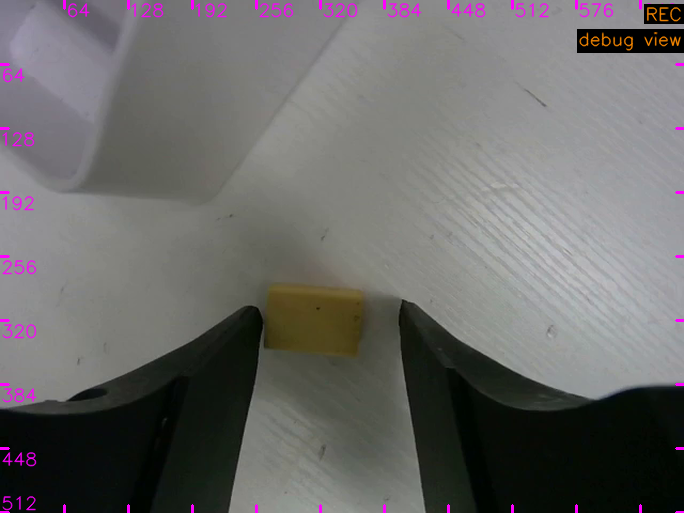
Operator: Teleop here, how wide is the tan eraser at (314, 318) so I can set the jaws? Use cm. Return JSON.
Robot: {"estimate_cm": 2.2}
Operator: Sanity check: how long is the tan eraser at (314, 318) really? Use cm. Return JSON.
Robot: {"estimate_cm": 3.3}
